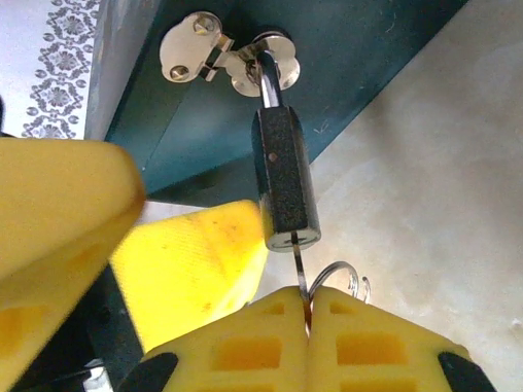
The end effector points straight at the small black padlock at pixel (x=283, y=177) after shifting zero centimetres left and three centimetres up.
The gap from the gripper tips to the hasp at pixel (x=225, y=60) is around six centimetres.
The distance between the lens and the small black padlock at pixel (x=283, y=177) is eight centimetres.
